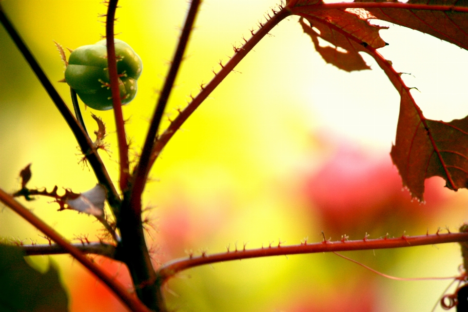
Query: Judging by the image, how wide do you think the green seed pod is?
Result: Around 11 mm.
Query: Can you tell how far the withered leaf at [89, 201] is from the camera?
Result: Around 75 mm.
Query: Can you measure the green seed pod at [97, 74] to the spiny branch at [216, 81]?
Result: Around 20 mm.
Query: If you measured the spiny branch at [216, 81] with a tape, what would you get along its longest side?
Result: Around 33 mm.
